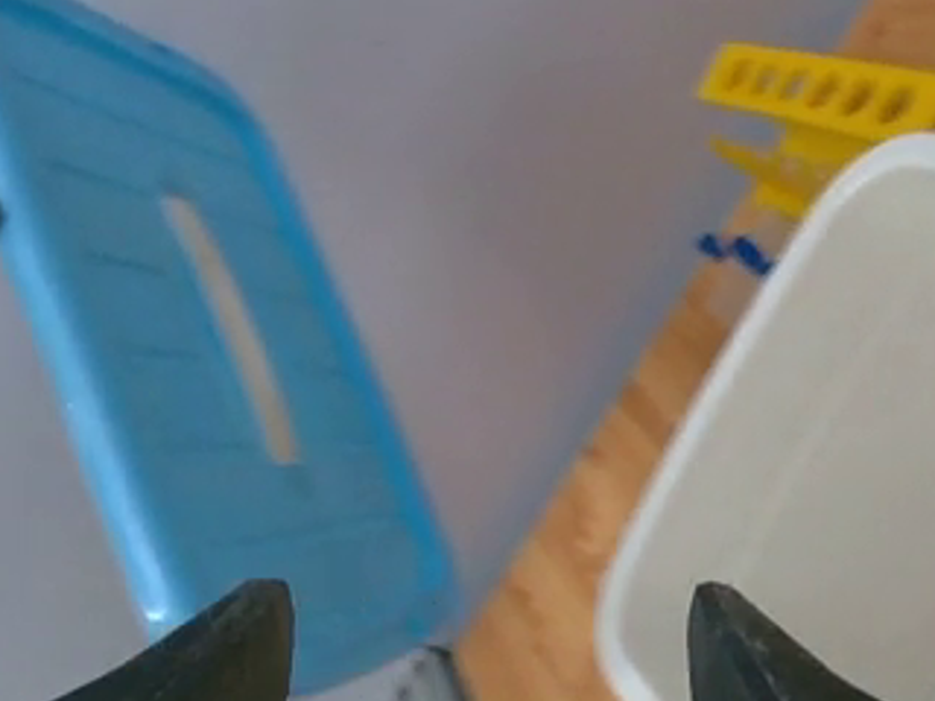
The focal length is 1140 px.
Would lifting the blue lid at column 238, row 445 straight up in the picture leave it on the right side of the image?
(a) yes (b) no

(b) no

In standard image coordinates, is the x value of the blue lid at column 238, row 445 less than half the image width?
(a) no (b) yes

(b) yes

